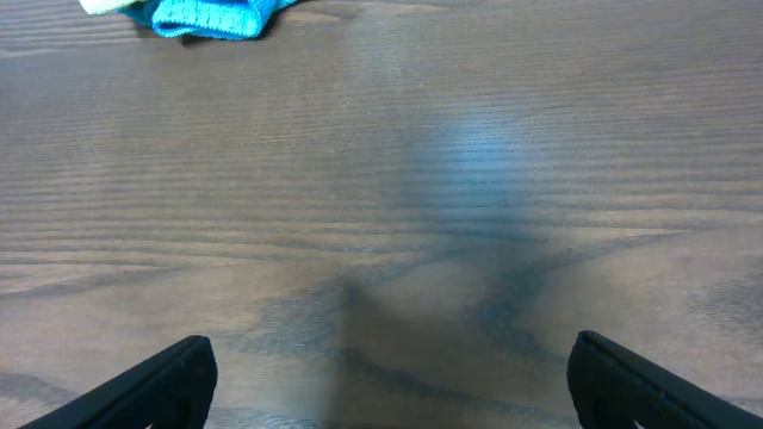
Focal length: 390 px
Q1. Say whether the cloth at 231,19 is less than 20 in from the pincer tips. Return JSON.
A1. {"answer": true}

